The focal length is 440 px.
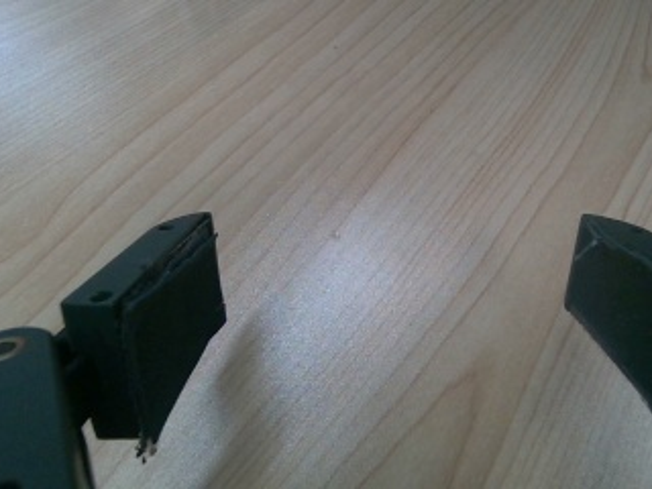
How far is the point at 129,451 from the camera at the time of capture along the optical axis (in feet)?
0.356

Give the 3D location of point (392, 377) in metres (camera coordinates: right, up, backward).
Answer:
(0.017, -0.034, -0.112)

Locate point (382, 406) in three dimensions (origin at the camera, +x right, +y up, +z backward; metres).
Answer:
(0.014, -0.040, -0.109)

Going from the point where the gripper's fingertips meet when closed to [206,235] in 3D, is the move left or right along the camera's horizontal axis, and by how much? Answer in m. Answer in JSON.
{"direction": "left", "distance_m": 0.045}

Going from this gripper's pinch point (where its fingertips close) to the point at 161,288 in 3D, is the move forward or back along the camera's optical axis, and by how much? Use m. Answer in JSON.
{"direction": "back", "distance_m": 0.031}

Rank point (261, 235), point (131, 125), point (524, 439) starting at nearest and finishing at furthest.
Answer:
point (524, 439)
point (261, 235)
point (131, 125)

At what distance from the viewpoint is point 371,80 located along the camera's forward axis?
0.539 ft

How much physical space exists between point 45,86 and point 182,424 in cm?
13.4

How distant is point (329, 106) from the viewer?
15.9cm

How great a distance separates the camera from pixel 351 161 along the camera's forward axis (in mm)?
146

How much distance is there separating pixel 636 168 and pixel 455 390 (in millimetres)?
100

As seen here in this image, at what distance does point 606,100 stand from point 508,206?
6.6 cm

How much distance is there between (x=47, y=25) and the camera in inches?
7.28

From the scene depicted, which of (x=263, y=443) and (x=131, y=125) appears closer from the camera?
(x=263, y=443)

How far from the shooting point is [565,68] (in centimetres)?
16.4

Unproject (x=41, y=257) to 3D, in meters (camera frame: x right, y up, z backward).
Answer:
(-0.081, -0.004, -0.134)

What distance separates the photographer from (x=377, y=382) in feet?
0.368

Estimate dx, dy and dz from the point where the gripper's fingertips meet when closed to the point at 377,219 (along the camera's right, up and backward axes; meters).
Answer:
(-0.004, 0.010, -0.025)

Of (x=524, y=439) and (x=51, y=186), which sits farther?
(x=51, y=186)

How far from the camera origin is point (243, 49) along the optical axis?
0.573 ft

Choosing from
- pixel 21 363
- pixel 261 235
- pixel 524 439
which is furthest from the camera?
pixel 261 235

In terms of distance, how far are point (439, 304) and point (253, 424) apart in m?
0.057

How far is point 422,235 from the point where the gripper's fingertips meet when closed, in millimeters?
24

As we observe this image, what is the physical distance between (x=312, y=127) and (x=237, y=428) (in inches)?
3.84

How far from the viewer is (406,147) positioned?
148mm

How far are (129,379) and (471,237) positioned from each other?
0.320 feet

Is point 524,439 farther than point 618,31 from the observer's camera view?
No
